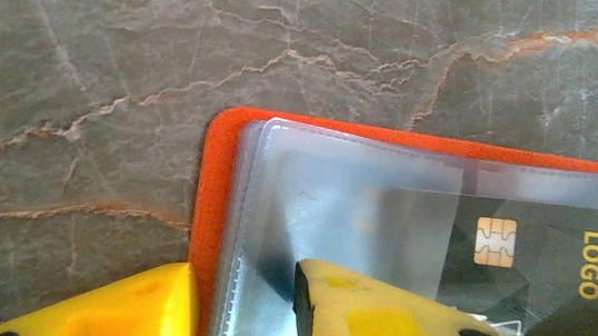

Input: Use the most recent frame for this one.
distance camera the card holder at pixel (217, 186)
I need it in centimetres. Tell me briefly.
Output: Close to 9.2 cm.
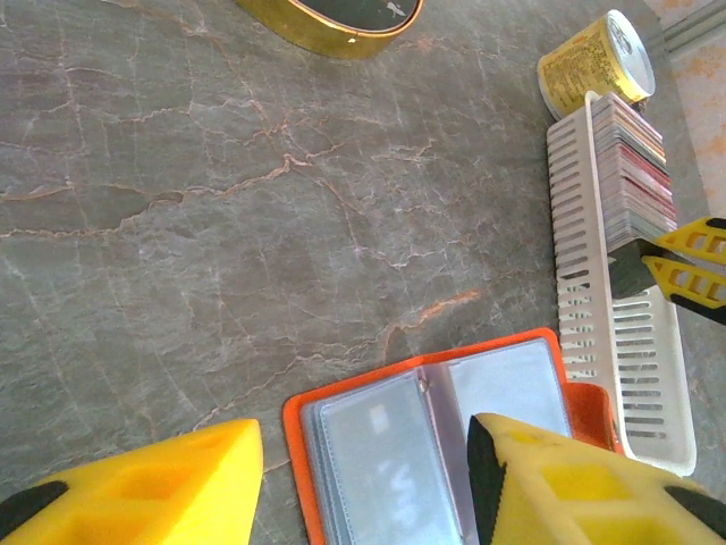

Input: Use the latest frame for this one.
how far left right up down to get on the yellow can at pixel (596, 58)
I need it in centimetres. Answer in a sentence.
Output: Correction is 18.0 cm to the right and 7.3 cm up.
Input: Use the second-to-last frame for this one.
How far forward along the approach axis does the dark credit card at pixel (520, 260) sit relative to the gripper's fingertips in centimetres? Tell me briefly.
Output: 1.5 cm more.
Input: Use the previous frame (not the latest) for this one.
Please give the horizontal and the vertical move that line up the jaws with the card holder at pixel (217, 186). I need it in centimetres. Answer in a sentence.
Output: That's 0.7 cm to the left and 2.0 cm up.
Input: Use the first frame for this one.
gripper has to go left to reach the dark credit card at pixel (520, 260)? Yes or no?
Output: no
